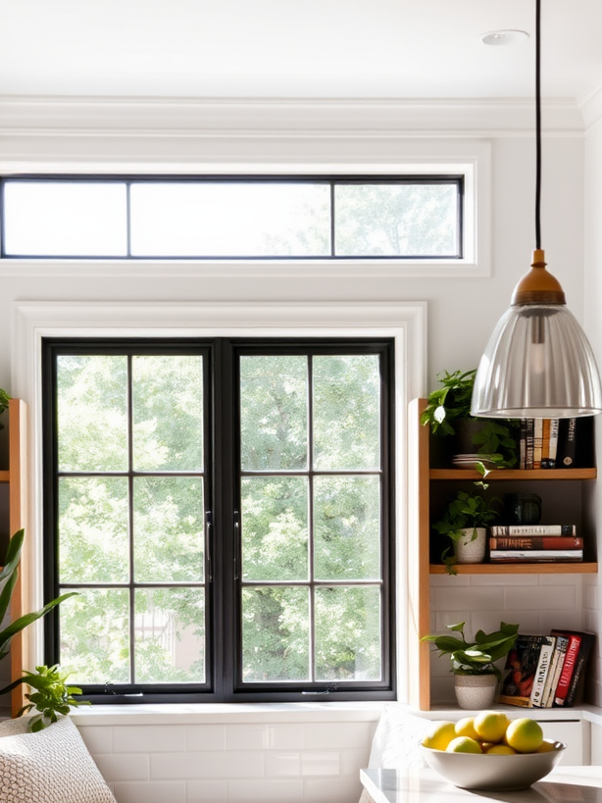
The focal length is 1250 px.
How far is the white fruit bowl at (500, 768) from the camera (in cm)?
266.6
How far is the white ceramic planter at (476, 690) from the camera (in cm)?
442.2
